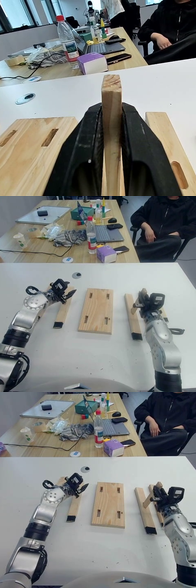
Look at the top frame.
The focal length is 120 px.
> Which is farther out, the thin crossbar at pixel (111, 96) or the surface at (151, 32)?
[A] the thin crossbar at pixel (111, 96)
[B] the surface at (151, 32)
B
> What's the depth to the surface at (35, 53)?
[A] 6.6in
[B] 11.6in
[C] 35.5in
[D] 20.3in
C
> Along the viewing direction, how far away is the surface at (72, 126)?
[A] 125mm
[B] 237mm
B
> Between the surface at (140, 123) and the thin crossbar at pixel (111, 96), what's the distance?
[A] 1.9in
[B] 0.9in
B
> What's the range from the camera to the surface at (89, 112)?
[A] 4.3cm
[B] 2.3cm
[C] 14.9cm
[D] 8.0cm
D
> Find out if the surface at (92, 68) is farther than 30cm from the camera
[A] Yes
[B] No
A
